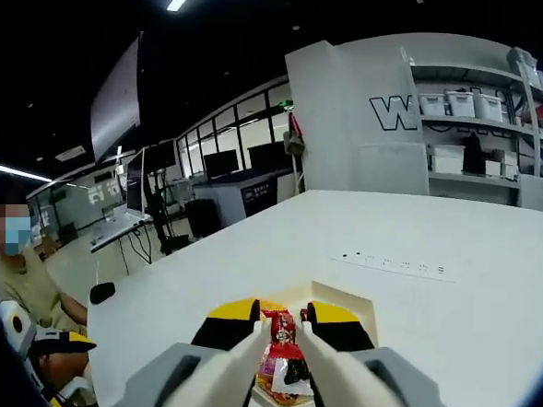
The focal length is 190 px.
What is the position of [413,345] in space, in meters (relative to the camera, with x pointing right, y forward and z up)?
(0.190, 0.154, -0.190)

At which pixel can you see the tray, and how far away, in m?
(354, 302), 0.249 m

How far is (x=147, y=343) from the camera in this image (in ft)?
0.740

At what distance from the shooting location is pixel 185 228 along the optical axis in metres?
3.394

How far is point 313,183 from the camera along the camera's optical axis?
8.897ft

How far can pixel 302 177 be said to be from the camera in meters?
2.806

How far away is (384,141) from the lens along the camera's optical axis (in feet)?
6.821

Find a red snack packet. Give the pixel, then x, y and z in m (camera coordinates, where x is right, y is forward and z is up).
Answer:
(281, 343), at (0.005, 0.100, -0.089)

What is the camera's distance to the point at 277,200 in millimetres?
2591

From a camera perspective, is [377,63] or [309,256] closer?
[309,256]

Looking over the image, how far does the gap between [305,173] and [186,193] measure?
10.789 feet

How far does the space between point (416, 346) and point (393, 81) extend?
2716 mm

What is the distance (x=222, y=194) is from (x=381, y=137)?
7.084 feet

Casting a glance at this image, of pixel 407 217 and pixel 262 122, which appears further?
pixel 262 122

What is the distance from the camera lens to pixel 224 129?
449.2 centimetres

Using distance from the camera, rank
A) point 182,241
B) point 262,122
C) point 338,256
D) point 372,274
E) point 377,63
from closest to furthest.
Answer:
1. point 372,274
2. point 338,256
3. point 377,63
4. point 182,241
5. point 262,122

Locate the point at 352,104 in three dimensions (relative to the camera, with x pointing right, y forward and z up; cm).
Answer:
(104.1, 215.7, 131.8)

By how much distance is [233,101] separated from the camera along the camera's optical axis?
3.961m

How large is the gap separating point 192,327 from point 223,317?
28.0 centimetres
